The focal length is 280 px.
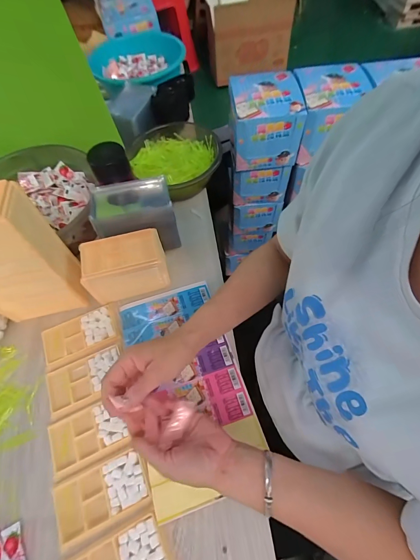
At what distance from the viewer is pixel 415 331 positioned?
0.22 meters

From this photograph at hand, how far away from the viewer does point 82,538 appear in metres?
0.38

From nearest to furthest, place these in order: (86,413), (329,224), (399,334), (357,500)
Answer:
(399,334) → (329,224) → (357,500) → (86,413)

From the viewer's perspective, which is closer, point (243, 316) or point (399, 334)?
point (399, 334)

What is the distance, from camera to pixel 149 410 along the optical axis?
1.277ft

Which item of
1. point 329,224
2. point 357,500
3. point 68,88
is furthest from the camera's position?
point 68,88

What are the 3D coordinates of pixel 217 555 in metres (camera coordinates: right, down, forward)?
(0.010, 0.354, 0.364)

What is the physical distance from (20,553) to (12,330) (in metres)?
0.34

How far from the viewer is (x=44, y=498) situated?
41.0cm

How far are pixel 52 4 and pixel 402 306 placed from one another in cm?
53.7

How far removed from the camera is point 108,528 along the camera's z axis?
0.38 m

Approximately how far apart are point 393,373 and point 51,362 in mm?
511

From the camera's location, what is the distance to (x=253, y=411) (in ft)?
1.45

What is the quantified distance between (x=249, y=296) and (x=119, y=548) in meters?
0.37

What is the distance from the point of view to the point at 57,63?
48.2cm

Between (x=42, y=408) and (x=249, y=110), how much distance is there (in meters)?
0.69

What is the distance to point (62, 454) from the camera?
43.3cm

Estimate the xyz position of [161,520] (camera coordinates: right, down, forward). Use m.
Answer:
(-0.065, 0.321, 0.380)

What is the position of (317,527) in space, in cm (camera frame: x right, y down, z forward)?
(11.0, 25.2, 28.8)

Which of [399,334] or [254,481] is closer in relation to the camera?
[399,334]

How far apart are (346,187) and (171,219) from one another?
0.34 m

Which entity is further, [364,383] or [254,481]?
[254,481]

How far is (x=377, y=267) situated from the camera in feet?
0.77
